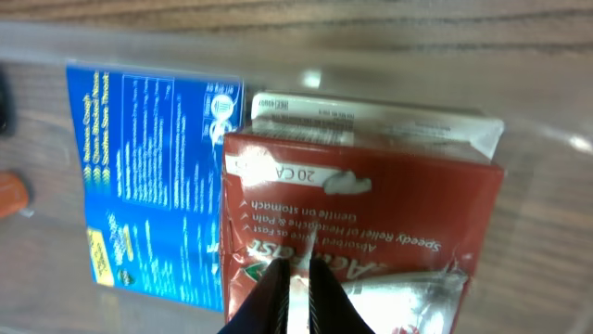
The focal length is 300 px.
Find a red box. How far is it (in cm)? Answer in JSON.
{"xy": [372, 204], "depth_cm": 8.6}
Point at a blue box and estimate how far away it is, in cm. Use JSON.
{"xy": [152, 176], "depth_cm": 12.7}
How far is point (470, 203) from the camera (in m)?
0.082
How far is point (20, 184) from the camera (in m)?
0.193
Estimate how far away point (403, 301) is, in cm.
9.5
